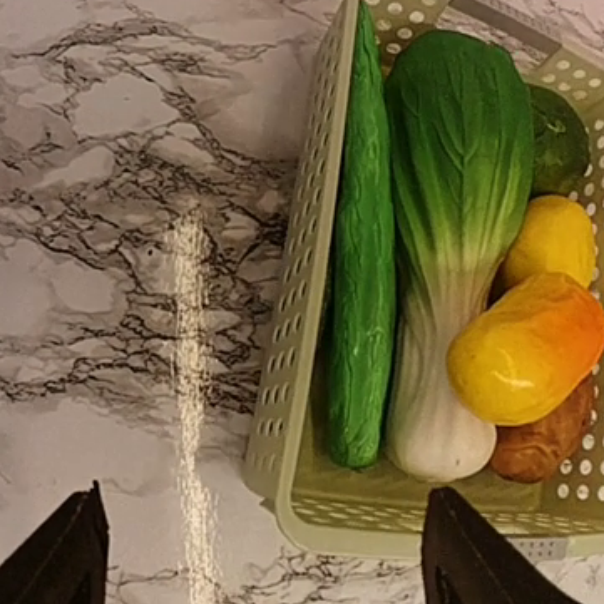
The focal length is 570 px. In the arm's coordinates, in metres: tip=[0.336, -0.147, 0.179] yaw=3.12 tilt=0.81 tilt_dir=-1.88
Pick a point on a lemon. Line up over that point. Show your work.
Lemon: pixel (554, 241)
Where the gripper would land: (162, 459)
Gap right in the image ≈ 0.206 m
Gap up in the image ≈ 0.105 m
Image right, in the arm's axes = (cos(yaw), sin(yaw)) = (cos(3.12), sin(3.12)) = (-1.000, 0.022)
Image up, in the arm's axes = (-sin(yaw), cos(yaw)) = (-0.022, -1.000)
Move = gap right × image right + gap up × image up = 0.206 × (-1.000, 0.022) + 0.105 × (-0.022, -1.000) = (-0.208, -0.100) m
Goal = tip + move = (0.336, -0.147) + (-0.208, -0.100) = (0.128, -0.247) m
Length of the move = √((-0.208)² + (-0.100)²) = 0.231 m
Lined up before moving (within 0.02 m)? 0.231 ≥ 0.02, so no
